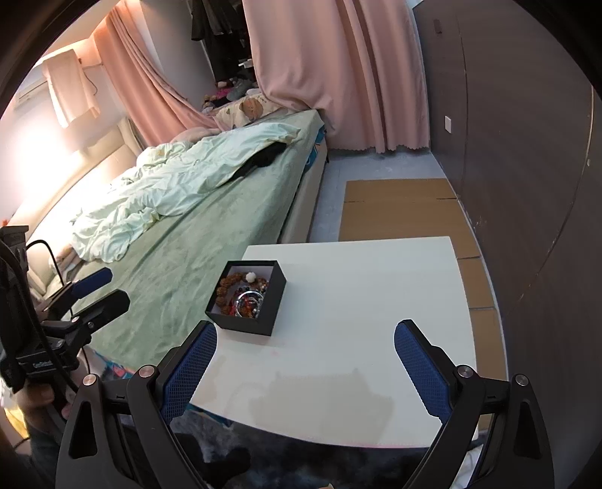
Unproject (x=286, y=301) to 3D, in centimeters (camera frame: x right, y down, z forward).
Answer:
(-3.1, 7.4, 40.3)

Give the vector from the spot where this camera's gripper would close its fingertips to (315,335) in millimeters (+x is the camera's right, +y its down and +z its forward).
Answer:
(16, 82, 218)

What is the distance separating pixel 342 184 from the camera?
4.738ft

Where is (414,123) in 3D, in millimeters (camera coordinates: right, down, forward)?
(774, -954, 1294)

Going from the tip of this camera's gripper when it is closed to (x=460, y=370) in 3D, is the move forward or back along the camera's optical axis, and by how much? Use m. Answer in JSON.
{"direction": "back", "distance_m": 0.065}

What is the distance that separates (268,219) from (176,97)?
177.8 cm

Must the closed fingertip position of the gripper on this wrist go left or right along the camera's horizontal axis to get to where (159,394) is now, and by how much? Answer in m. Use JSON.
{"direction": "left", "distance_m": 0.052}

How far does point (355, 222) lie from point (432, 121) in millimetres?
1031

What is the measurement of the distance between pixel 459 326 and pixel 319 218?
1043 millimetres

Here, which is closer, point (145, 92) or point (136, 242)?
point (136, 242)

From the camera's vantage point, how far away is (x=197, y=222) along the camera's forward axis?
0.69 meters

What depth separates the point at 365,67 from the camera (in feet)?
3.48

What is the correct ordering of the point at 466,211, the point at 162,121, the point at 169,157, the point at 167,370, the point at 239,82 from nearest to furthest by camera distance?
1. the point at 167,370
2. the point at 466,211
3. the point at 169,157
4. the point at 162,121
5. the point at 239,82

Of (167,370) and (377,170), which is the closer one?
(167,370)

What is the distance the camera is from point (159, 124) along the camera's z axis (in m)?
1.65

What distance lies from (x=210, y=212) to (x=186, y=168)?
24.46 inches

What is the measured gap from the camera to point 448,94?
2.738ft

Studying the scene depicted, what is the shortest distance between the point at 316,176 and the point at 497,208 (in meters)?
0.93

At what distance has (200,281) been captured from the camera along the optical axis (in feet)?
1.64

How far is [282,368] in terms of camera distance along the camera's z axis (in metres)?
0.32

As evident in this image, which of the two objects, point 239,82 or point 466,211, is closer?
point 466,211

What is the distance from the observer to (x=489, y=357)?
54.5 cm

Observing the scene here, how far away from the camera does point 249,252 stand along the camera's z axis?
0.52 meters

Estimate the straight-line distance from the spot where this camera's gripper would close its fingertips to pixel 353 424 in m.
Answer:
0.22

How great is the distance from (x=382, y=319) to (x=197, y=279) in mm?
412

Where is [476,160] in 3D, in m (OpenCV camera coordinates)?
(0.770, -0.440, 0.755)

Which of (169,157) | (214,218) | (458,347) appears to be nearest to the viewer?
(458,347)
